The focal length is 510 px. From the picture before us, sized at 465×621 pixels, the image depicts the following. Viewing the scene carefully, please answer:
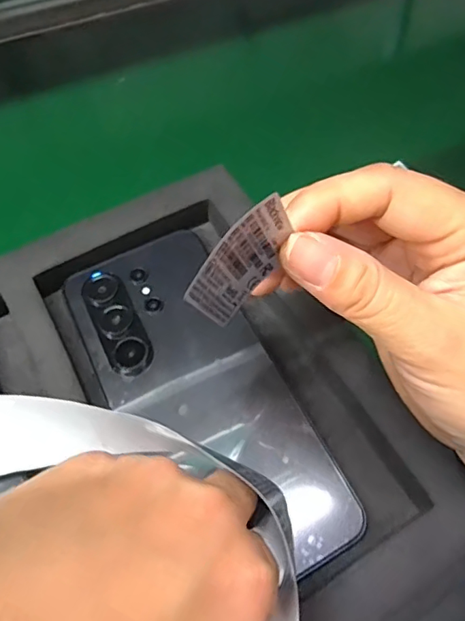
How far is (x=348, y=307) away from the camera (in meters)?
0.149

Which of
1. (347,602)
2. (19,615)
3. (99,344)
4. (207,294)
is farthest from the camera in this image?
(99,344)

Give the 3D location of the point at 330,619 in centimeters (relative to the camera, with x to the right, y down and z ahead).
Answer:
(3.5, 10.8, 18.8)

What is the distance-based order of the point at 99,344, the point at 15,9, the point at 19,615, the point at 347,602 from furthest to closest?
1. the point at 15,9
2. the point at 99,344
3. the point at 347,602
4. the point at 19,615

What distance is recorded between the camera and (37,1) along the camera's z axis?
0.669m

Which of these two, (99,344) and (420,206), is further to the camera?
(99,344)

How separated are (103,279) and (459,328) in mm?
176

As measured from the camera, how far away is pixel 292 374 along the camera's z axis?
0.250 metres

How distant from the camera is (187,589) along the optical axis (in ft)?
0.418

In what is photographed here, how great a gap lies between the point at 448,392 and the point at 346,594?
0.297 ft

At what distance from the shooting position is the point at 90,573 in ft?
0.389

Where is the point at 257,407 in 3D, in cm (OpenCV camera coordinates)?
(1.1, 4.3, 23.3)

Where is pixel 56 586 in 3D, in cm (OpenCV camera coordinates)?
(-3.7, 5.8, 11.4)

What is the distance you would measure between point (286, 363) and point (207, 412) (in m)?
0.048

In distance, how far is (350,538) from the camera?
20.7 centimetres

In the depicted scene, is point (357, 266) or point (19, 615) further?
point (357, 266)

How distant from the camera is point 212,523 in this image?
0.143 m

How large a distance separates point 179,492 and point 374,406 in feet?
0.348

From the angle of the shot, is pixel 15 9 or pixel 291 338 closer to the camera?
pixel 291 338

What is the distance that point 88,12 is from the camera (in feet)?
2.165

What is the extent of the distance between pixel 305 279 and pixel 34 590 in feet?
0.324

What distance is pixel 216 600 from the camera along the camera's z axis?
131 mm

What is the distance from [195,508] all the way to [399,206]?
4.04 inches
